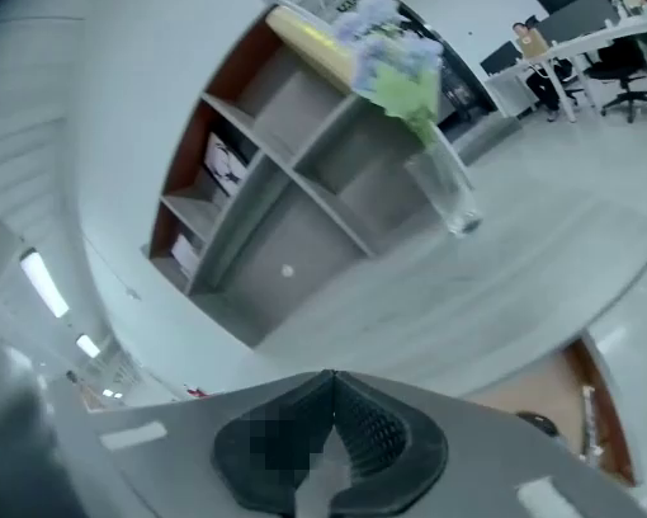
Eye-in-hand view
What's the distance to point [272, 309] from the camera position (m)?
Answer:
0.764 m
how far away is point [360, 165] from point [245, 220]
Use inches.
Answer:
14.7 in
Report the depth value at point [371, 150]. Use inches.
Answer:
17.3 in
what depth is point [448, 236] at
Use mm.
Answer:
278 mm
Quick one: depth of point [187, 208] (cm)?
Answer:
51.0 cm
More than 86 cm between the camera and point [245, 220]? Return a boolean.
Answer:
false
